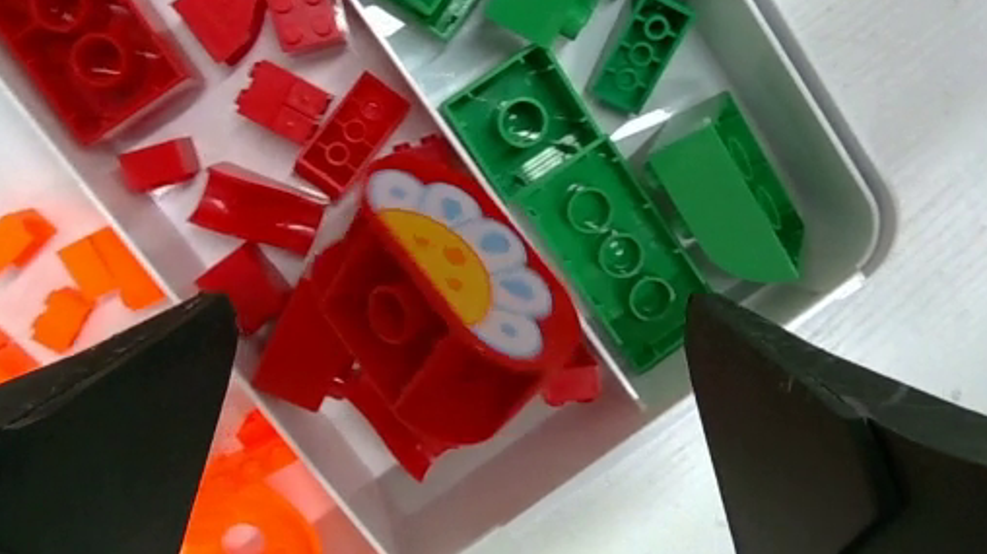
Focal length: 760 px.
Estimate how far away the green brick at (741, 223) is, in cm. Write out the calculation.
Real size ≈ 4.5 cm
Edge pixels: (688, 135), (775, 280)
Size in the image = √((775 − 688)² + (280 − 135)²) = 169 px
Distance = focal length × real size / size in the image = 760 × 4.5 / 169 = 20.2 cm
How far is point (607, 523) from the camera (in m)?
0.246
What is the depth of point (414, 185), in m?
0.180
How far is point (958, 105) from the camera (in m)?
0.240
